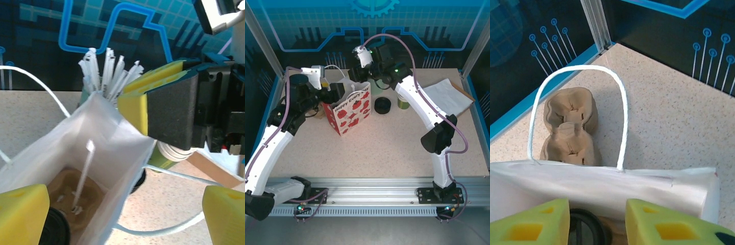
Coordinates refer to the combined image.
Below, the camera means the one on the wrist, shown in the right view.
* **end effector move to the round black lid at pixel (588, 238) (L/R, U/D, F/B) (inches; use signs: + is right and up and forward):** (-0.3, -7.4, +5.0)
